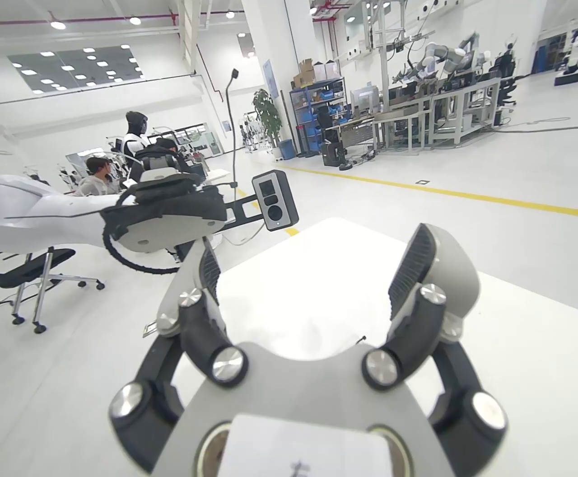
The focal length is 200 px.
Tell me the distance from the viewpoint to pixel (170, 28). 214.6 in
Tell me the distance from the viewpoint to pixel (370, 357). 2.2 in
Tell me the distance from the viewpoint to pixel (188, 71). 234.1 in
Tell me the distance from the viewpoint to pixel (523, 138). 109.7 in
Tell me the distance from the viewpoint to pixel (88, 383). 50.1 in
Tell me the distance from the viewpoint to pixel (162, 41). 218.5 in
